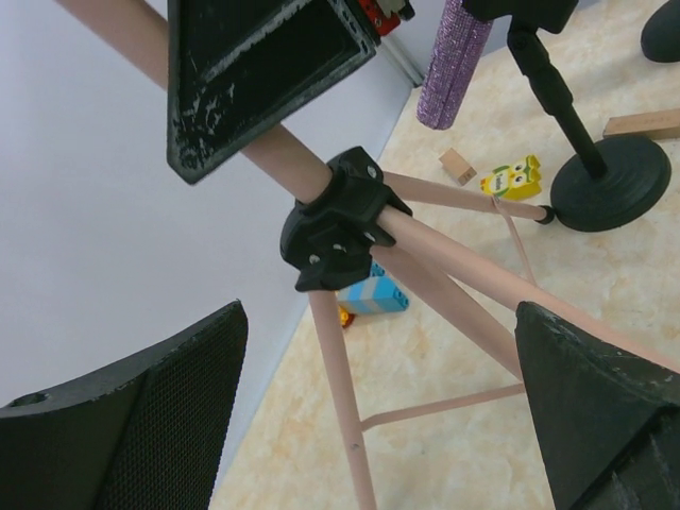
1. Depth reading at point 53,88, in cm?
56.9
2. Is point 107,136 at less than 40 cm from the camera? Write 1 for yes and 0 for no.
0
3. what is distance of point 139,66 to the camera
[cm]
15.6
